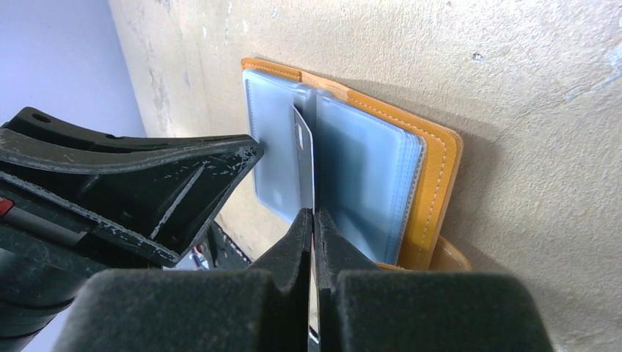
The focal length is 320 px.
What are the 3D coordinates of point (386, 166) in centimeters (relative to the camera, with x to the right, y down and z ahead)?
(2.7, -0.6, 12.5)

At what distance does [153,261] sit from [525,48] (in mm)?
191

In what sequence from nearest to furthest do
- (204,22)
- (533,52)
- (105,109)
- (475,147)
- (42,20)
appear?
(533,52)
(475,147)
(204,22)
(42,20)
(105,109)

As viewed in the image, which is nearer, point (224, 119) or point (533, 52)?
point (533, 52)

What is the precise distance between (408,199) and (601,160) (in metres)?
0.057

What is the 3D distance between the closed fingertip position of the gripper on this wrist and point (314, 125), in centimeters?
4.5

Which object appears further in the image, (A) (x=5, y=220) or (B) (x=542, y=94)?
(A) (x=5, y=220)

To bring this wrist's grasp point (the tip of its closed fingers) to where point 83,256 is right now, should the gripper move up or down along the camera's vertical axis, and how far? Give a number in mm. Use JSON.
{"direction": "down", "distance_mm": 20}

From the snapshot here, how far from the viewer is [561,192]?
0.091 metres

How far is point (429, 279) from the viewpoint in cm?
3.3

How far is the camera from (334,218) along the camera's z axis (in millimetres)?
162

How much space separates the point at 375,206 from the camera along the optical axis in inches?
5.31

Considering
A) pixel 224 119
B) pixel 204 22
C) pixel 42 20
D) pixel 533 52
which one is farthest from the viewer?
pixel 42 20

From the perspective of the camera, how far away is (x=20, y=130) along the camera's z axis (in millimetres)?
149

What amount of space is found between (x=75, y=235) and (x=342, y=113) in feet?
0.446

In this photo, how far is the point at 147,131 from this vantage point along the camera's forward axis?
611mm

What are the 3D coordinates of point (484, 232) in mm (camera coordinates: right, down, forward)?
(60, 18, 114)

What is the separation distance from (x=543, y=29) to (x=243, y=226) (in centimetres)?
29.1

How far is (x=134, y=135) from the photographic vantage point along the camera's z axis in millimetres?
669

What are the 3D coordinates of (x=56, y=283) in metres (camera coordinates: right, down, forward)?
(-0.130, 0.051, 0.157)

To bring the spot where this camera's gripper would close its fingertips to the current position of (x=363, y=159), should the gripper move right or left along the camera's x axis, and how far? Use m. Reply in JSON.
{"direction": "right", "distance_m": 0.021}

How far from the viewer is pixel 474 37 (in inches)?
3.81

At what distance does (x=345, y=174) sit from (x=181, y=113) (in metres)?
0.299

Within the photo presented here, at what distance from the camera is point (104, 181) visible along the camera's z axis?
156mm

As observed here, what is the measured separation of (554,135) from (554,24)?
0.029 m

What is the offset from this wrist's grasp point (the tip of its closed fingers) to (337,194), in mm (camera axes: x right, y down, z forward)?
(12, -9, 6)

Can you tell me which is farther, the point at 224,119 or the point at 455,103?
the point at 224,119
